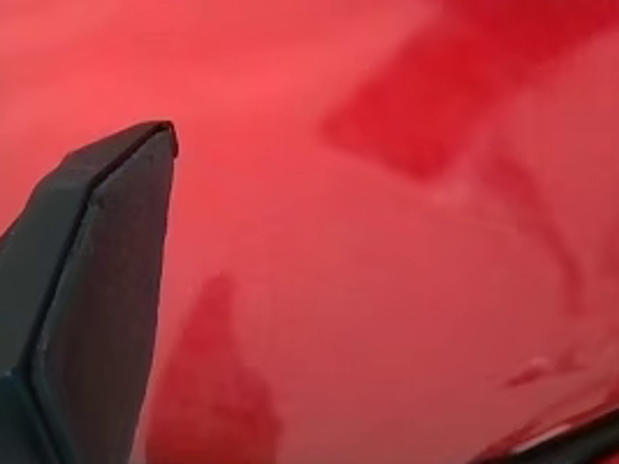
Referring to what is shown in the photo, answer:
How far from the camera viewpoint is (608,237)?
13.5 centimetres

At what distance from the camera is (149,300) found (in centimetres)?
11.4

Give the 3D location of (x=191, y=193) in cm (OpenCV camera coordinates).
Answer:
(-1.9, -0.7, 15.3)

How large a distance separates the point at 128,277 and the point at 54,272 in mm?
17

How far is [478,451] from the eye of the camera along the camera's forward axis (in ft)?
0.418

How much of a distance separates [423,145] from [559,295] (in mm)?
34

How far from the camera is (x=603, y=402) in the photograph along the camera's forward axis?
12.7cm

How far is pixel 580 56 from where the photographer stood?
0.497 feet

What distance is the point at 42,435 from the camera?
0.084m

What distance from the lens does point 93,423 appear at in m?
0.093

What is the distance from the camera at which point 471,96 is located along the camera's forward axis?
0.500ft

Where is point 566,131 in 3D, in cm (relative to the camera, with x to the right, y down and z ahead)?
(4.1, -1.6, 14.5)

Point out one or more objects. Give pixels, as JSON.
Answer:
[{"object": "ping-pong paddle", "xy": [321, 154]}]
